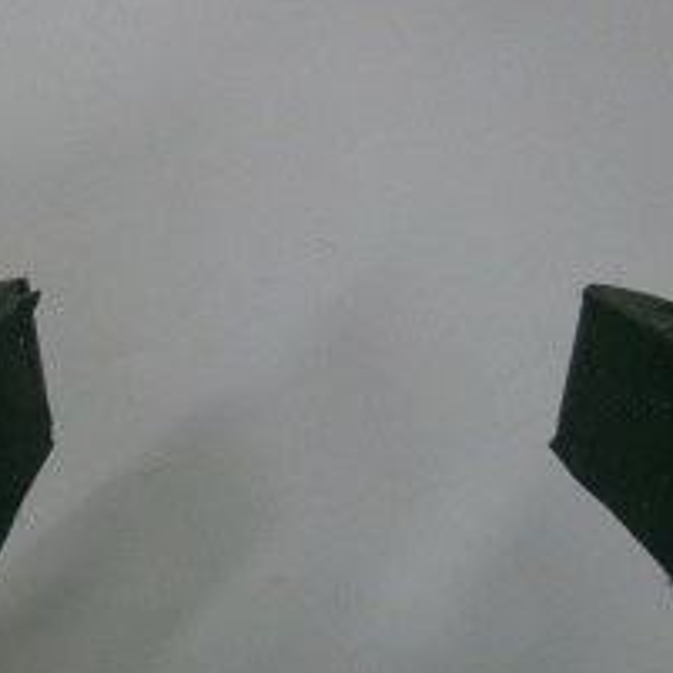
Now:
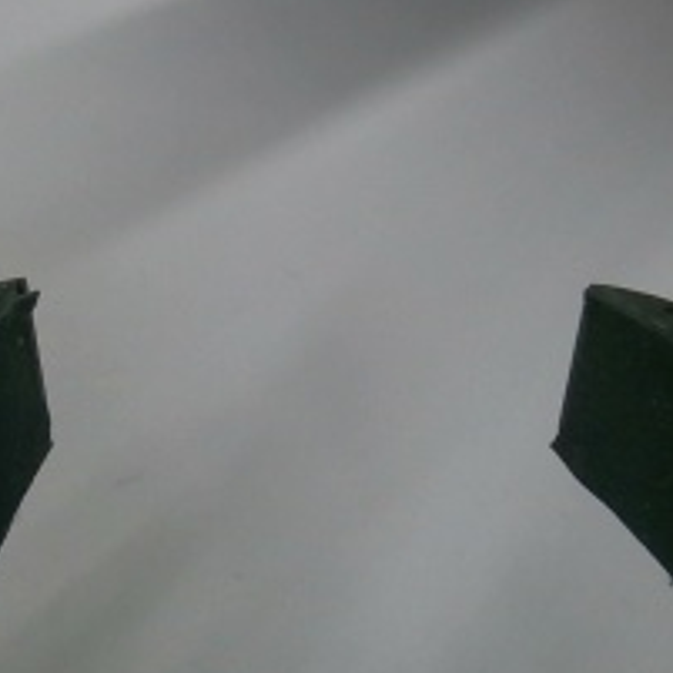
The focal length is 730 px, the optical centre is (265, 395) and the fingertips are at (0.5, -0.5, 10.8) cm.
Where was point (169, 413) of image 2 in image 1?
[190, 400]
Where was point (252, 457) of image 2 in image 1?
[278, 447]
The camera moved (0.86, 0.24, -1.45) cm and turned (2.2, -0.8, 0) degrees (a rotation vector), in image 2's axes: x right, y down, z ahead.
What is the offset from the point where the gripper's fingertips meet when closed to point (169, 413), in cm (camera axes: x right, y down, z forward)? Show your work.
In image 1: (190, 400)
Lens distortion: small
Without the rotation = (190, 400) rotated by (-2.2, 0.8, 0) degrees = (200, 428)
Shift in x = 200 − 169 = 31 px
Pixels from centre = 200 − 265 = -65 px
Depth = (focal length × move right − pixels from centre × move ahead) / shift = (730 × 0.86 − (-65) × (-1.45)) / 31 = (627.8 − 94.25) / 31 = 533.55 / 31 = 17.2 cm
Right of the camera = (x − centre x) × depth / focal length = (169 − 265) × 17.2 / 730 = -2.3 cm
Down from the camera = (y − centre y) × depth / focal length = (413 − 395) × 17.2 / 730 = 0.4 cm
From the fingertips = (right, down, depth) − fingertips = (-2.3, 0.4, 17.2) − (0.5, -0.5, 10.8) = (-2.8, 0.9, 6.4) cm
Between the fingers? no
